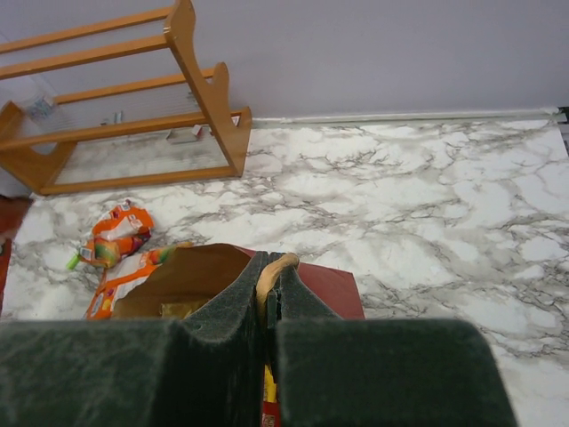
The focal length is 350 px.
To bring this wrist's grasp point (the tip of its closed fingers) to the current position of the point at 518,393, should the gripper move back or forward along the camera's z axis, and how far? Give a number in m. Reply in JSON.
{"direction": "forward", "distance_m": 0.256}

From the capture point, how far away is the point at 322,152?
2.283 feet

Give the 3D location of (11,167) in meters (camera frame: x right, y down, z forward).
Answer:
(-0.572, -0.099, 0.719)

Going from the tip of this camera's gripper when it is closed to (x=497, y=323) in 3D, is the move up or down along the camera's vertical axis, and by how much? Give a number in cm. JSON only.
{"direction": "down", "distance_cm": 12.3}

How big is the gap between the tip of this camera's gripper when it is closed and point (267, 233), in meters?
0.464

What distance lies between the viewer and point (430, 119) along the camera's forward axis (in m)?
0.685

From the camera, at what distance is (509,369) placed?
16.56 inches

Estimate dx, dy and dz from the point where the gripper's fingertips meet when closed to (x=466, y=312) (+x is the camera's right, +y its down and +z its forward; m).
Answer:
(0.250, 0.113, 0.319)

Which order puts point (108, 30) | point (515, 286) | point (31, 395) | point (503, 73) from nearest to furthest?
1. point (31, 395)
2. point (515, 286)
3. point (108, 30)
4. point (503, 73)

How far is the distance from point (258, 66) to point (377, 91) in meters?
0.242

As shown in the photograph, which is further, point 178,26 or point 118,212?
point 118,212

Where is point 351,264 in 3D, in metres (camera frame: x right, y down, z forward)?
(0.102, 0.077, 0.545)

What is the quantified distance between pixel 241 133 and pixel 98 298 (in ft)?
1.302

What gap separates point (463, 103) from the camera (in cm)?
67.6

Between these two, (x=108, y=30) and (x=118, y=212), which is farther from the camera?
(x=118, y=212)

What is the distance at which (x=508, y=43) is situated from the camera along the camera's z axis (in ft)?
1.870

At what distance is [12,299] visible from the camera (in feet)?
2.137

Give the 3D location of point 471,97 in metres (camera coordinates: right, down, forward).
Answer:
(0.354, -0.224, 0.660)

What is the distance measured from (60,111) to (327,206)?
0.575 m

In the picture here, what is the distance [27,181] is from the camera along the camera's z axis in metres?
0.754

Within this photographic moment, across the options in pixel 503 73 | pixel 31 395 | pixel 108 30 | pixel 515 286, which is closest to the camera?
pixel 31 395

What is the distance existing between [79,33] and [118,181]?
294mm

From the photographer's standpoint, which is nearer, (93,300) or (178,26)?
(178,26)

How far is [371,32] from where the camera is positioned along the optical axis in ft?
1.963

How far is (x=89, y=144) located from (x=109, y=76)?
207 millimetres

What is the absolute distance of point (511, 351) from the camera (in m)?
0.431

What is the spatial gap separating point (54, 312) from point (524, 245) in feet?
2.544
